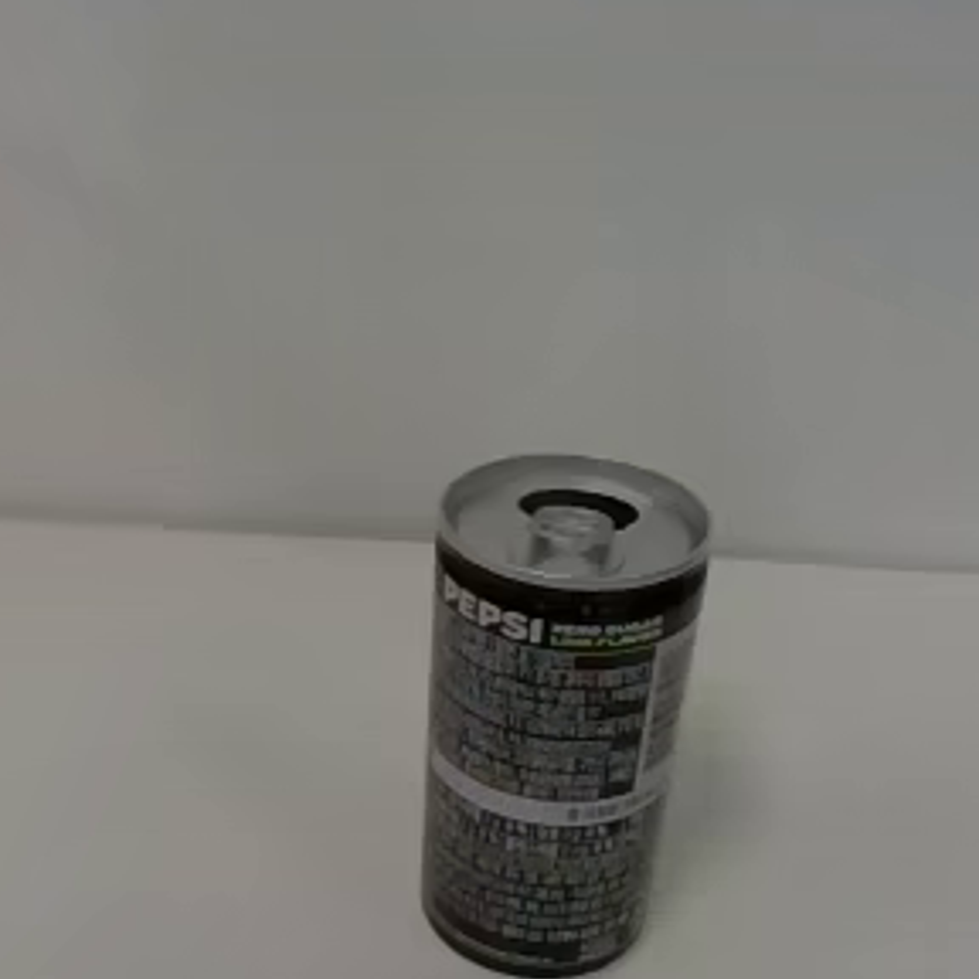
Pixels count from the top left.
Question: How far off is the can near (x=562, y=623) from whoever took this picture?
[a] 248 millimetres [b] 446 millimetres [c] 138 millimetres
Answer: a

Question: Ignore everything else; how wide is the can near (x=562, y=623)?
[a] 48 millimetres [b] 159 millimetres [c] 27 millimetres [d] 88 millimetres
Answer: a

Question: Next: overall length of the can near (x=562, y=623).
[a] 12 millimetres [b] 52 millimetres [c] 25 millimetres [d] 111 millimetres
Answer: d

